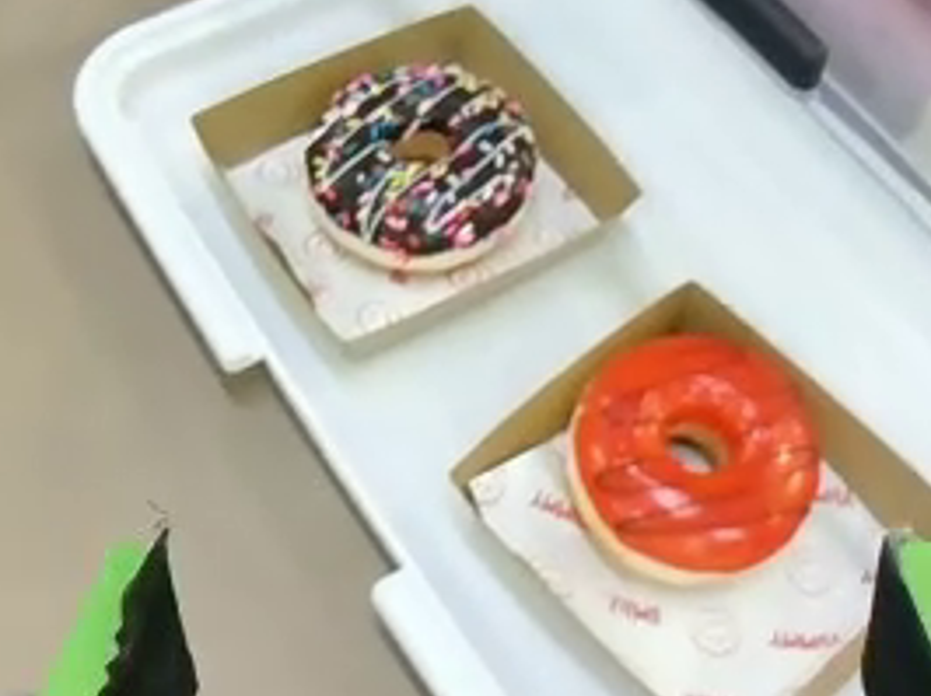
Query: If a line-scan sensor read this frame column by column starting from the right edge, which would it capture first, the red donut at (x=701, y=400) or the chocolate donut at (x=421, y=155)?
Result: the red donut
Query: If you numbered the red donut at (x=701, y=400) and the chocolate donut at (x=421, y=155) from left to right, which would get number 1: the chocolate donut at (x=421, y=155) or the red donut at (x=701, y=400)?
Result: the chocolate donut
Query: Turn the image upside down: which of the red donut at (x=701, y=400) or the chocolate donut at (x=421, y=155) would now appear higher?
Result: the red donut
